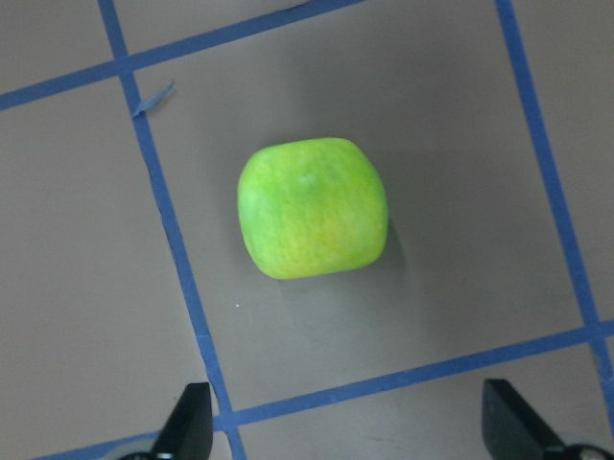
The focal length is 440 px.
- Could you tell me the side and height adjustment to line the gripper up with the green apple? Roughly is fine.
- left by 1 centimetre, up by 7 centimetres
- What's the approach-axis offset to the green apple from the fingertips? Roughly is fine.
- 8 centimetres
